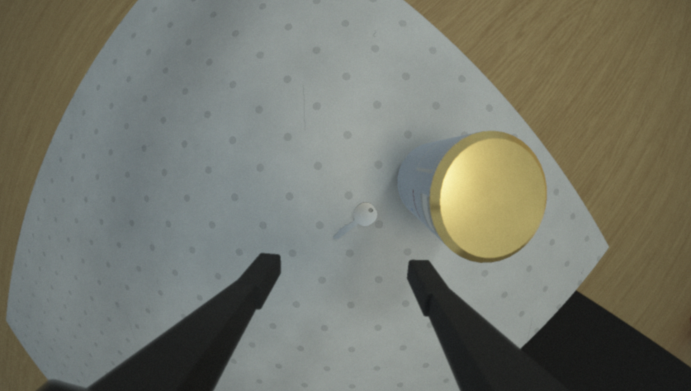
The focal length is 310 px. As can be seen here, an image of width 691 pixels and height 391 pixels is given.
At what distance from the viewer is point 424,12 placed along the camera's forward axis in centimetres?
84.4

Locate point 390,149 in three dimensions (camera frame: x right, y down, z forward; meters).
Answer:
(0.037, -0.038, 0.254)

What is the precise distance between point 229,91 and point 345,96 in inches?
4.11

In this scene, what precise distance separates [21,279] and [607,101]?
170.7cm

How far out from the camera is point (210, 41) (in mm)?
247

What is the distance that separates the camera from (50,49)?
2.899 feet

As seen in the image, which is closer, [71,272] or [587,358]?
[71,272]

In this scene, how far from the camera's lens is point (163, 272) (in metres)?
0.275

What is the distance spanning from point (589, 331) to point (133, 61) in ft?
2.699

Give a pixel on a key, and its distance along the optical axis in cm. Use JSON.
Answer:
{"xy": [359, 219], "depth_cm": 25.9}

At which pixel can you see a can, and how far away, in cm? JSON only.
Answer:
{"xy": [476, 193], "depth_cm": 13.5}

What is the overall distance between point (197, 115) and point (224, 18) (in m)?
0.097

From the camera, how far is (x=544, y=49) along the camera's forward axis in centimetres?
83.8

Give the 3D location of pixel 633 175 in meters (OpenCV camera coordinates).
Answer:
(1.176, -0.083, 0.872)

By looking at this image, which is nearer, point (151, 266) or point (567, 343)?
point (151, 266)

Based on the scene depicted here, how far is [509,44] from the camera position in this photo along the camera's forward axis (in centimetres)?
84.4

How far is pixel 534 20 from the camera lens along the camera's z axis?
826 millimetres

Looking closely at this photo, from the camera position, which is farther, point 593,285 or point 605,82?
point 593,285

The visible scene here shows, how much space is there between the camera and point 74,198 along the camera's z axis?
0.271 m
